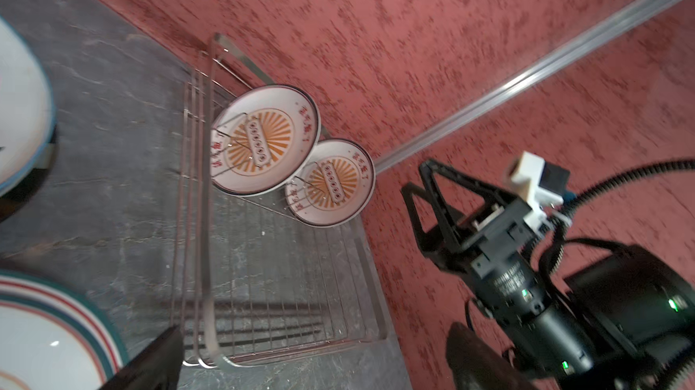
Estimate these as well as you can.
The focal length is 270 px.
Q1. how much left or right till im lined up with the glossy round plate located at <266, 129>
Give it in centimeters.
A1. left by 7.0 centimeters

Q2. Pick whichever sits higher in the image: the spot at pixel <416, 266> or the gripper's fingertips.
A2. the spot at pixel <416, 266>

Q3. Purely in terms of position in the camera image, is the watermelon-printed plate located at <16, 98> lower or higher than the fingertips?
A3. higher

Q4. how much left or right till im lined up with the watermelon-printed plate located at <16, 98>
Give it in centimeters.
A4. left by 24.5 centimeters

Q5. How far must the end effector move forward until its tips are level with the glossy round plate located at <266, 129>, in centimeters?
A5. 32.2 centimeters

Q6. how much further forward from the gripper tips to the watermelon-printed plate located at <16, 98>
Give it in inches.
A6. 6.4 inches

